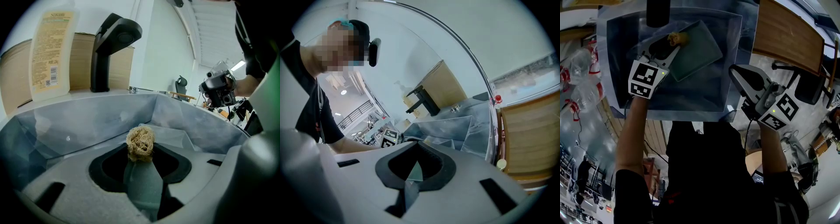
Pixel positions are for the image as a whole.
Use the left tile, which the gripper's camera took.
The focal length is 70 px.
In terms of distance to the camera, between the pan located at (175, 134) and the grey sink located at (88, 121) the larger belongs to the pan.
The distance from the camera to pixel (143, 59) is 30.8 cm.
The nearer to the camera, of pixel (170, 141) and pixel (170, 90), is pixel (170, 141).
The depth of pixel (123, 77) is 27.4 cm.
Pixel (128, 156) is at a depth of 9.2 cm.
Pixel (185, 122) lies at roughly 20.1 cm from the camera.
